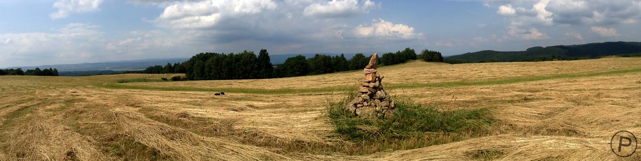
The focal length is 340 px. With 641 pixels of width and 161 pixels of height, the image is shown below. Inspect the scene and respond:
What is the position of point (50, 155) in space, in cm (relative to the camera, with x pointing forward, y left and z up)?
(733, 588, -165)

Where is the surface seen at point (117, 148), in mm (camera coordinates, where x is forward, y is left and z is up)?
(8156, 4913, -1651)

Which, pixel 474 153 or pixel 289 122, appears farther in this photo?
pixel 289 122

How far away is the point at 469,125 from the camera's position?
946 cm

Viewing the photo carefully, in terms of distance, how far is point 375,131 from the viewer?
8.66 meters

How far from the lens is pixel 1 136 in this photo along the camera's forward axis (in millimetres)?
9469

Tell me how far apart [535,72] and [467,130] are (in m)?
30.0

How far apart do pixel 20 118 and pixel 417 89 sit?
20.9 meters

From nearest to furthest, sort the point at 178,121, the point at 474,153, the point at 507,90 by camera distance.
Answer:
1. the point at 474,153
2. the point at 178,121
3. the point at 507,90

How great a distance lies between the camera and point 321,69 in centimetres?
7688

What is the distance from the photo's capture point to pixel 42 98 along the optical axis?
61.7 feet

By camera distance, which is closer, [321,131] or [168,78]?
[321,131]

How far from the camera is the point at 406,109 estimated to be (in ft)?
33.1

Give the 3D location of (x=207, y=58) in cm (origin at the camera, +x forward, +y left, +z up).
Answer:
(7688, 2581, 506)

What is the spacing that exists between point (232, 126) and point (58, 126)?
18.3 feet

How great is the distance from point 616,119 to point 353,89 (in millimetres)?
7579

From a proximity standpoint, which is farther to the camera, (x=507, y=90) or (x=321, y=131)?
(x=507, y=90)

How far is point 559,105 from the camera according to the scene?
41.8ft

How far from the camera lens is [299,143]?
27.2 ft

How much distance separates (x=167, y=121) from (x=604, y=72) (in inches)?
1455

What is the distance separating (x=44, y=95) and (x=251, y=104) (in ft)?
48.5

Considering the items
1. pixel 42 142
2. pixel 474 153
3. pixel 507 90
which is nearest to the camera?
pixel 474 153

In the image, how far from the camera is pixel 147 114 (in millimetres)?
13328
